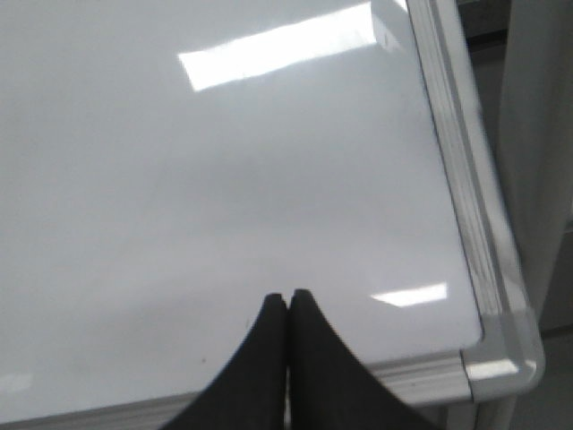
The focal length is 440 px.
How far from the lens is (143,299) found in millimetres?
202

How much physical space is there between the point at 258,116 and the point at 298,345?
139 mm

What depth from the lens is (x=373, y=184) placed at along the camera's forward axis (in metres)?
0.197

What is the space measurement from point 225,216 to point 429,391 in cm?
11.4

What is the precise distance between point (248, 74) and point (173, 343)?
0.129 metres

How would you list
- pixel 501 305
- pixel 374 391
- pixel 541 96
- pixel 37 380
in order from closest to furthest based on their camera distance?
pixel 374 391, pixel 541 96, pixel 501 305, pixel 37 380

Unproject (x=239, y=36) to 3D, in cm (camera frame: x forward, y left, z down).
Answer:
(21.2, 2.4, -8.2)

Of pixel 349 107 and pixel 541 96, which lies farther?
pixel 349 107

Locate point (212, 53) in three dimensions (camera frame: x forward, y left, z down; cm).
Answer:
(21.3, 3.7, -7.4)

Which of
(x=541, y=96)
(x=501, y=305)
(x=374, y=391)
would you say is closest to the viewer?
(x=374, y=391)

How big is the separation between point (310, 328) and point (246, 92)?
14.3cm

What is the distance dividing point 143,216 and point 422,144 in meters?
0.133

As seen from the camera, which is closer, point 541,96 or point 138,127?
point 541,96

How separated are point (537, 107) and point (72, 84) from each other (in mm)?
205

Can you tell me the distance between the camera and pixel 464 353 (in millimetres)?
181

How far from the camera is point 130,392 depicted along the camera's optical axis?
195 millimetres

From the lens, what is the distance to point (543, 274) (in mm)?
190

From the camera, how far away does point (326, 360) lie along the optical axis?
0.080 meters

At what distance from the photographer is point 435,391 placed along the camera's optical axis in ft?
0.588

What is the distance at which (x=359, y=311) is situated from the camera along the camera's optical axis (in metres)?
0.190

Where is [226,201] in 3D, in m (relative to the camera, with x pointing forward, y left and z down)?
(0.204, 0.029, -0.002)

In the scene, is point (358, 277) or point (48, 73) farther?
point (48, 73)

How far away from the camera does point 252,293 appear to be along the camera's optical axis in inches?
7.77
